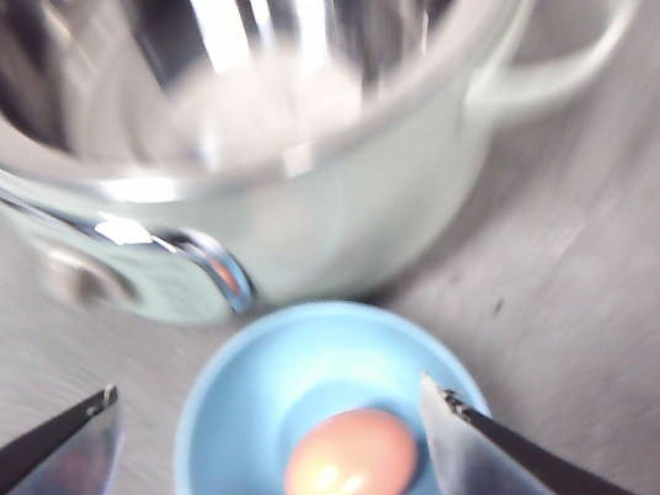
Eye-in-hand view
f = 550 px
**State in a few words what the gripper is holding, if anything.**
Nothing, its jaws are open

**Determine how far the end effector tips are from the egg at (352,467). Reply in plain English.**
Around 10.3 cm, I'd say.

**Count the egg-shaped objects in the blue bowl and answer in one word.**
One

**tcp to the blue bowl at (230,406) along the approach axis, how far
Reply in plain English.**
It's 9.1 cm.

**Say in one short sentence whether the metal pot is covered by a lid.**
No, the metal pot is open at the top.

